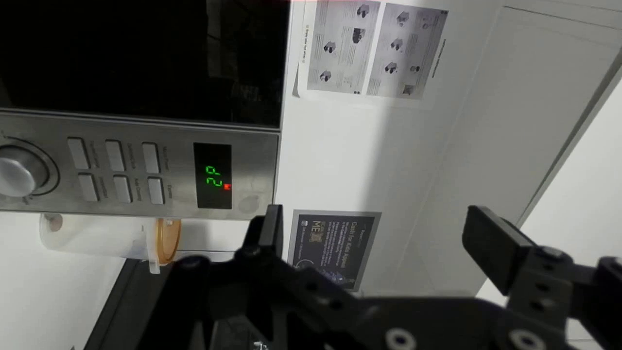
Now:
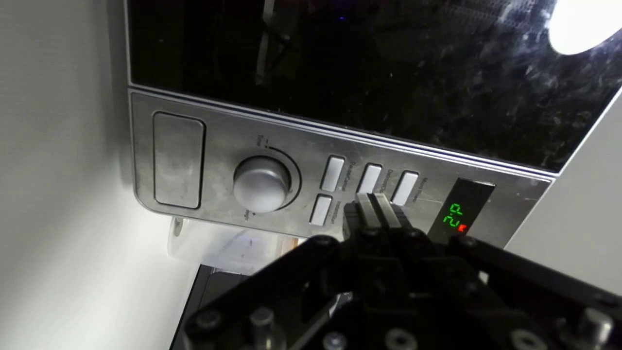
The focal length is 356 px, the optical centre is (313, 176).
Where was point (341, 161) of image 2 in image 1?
[79, 141]
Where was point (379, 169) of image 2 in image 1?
[117, 144]
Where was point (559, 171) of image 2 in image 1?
[279, 126]
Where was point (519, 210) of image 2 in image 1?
[265, 164]
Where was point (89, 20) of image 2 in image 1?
out of view
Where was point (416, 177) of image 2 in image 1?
[154, 146]
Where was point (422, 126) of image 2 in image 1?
[134, 101]
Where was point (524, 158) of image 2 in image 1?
[241, 117]
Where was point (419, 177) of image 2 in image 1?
[158, 147]
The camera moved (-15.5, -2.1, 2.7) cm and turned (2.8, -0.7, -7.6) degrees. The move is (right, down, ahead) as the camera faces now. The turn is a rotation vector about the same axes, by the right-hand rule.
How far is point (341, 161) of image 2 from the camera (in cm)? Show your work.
Same point in image 1: (79, 141)
Lens distortion: small
Corrected for the turn = (79, 141) rotated by (-2.8, 0.7, 7.6) degrees = (92, 129)
Shift in x = 92 - 341 = -249 px
Pixels from centre = 92 - 313 = -221 px
Depth = (focal length · move right - pixels from centre · move ahead) / shift = (356 · (-15.5) - (-221) · 2.7) / (-249) = (-5518 - (-596.7)) / (-249) = -4921.3 / (-249) = 19.8 cm
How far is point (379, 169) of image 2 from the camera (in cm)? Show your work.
Same point in image 1: (117, 144)
Lens distortion: small
Corrected for the turn = (117, 144) rotated by (-2.8, 0.7, 7.6) degrees = (128, 137)
Shift in x = 128 - 379 = -251 px
Pixels from centre = 128 - 313 = -185 px
Depth = (focal length · move right - pixels from centre · move ahead) / shift = (356 · (-15.5) - (-185) · 2.7) / (-251) = (-5518 - (-499.5)) / (-251) = -5018.5 / (-251) = 20.0 cm
